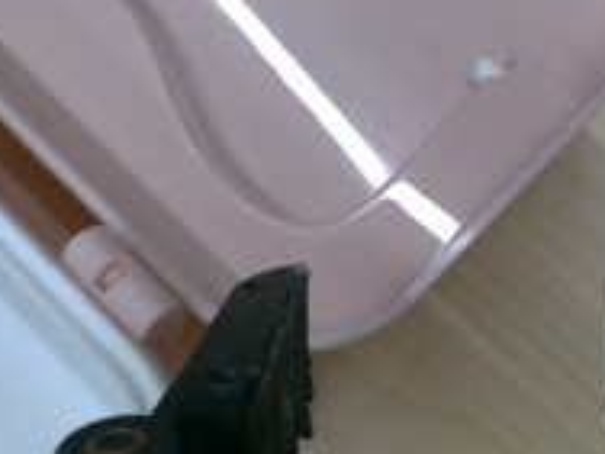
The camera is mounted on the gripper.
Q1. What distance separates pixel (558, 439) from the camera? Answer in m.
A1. 0.216 m

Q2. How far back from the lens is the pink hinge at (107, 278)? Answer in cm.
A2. 11.9 cm

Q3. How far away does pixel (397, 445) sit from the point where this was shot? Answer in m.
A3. 0.226 m

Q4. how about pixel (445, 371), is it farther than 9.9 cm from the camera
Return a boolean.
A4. true

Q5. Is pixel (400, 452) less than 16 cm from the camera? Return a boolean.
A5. false

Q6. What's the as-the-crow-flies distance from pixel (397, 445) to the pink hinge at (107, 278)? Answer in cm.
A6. 13.9 cm

